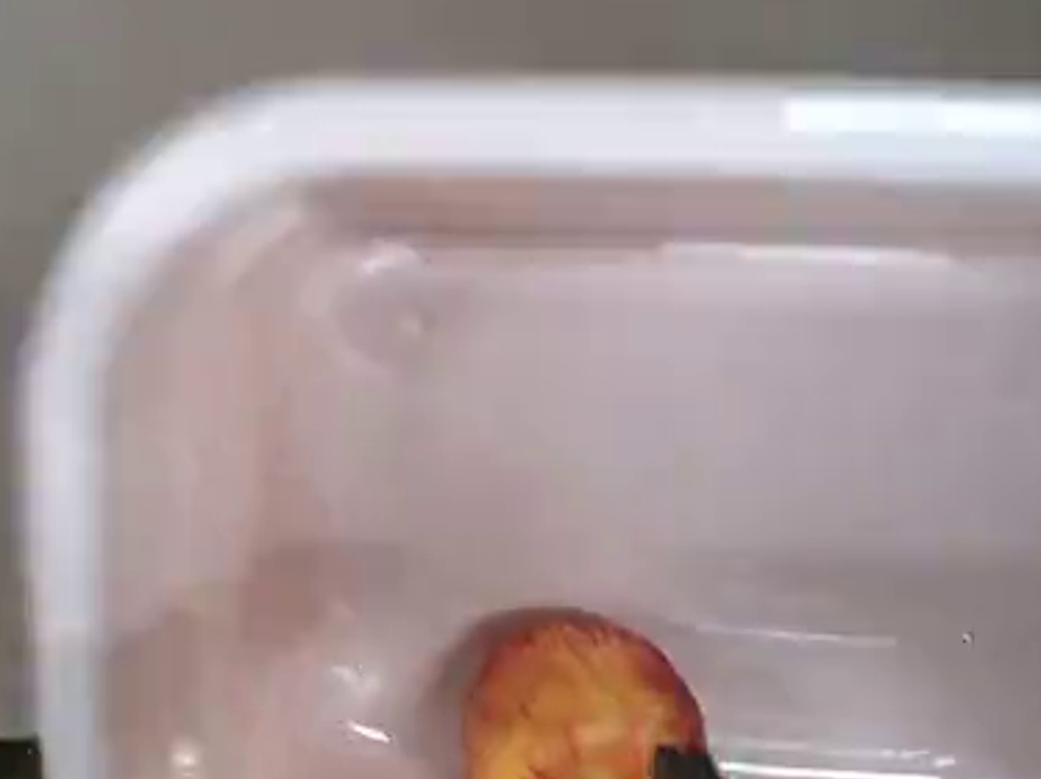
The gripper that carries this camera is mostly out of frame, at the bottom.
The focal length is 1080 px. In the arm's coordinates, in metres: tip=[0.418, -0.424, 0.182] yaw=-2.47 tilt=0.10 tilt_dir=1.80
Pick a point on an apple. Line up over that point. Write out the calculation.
Apple: pixel (569, 710)
Where the gripper would land: (418, 454)
Error right in the picture: about 0.042 m
Error up in the picture: about -0.054 m
Picture right, in the arm's axes = (cos(yaw), sin(yaw)) = (cos(-2.47), sin(-2.47)) = (-0.783, -0.622)
Picture up, in the arm's axes = (-sin(yaw), cos(yaw)) = (0.622, -0.783)
Move = error right * picture right + error up * picture up = 0.042 * (-0.783, -0.622) + (-0.054) * (0.622, -0.783) = (-0.066, 0.016) m
Goal = tip + move = (0.418, -0.424) + (-0.066, 0.016) = (0.352, -0.408) m
Length of the move = sqrt((-0.066)^2 + 0.016^2) = 0.068 m
Lined up before moving (within 0.02 m)? 0.068 >= 0.02, so no
